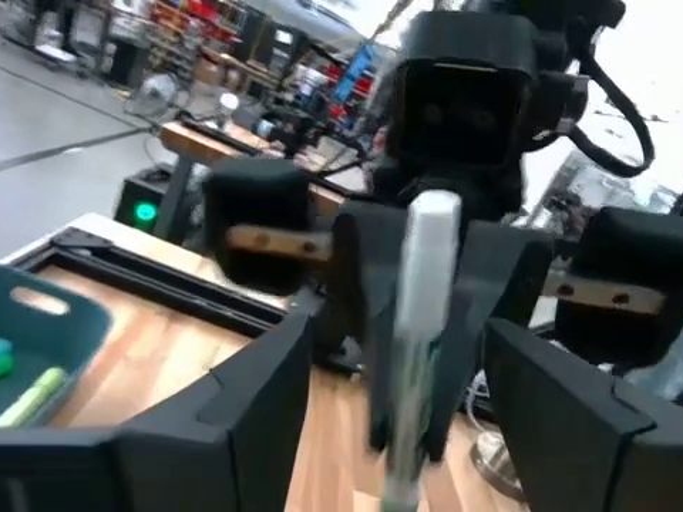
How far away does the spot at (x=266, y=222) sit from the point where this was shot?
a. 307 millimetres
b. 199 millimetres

b. 199 millimetres

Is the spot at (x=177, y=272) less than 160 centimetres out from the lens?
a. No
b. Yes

b. Yes

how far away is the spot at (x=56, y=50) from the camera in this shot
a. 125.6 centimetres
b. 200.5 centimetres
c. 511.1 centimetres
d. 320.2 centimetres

c. 511.1 centimetres

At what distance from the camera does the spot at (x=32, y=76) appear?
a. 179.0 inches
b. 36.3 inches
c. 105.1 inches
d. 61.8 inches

a. 179.0 inches

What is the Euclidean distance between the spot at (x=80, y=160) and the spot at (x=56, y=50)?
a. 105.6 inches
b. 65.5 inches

a. 105.6 inches

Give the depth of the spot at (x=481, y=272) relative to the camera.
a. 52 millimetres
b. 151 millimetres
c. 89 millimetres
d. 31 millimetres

b. 151 millimetres

